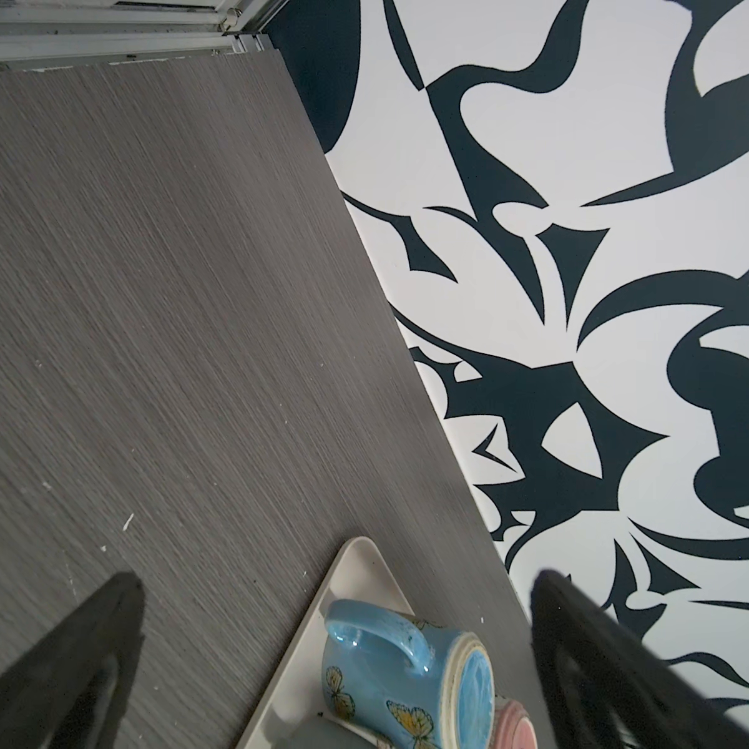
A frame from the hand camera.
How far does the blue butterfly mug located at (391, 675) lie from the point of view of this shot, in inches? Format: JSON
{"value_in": 12.0}
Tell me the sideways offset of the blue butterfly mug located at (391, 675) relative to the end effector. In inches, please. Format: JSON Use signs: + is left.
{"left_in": -1.8}
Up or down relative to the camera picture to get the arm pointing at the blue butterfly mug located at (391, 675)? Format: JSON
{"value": "down"}
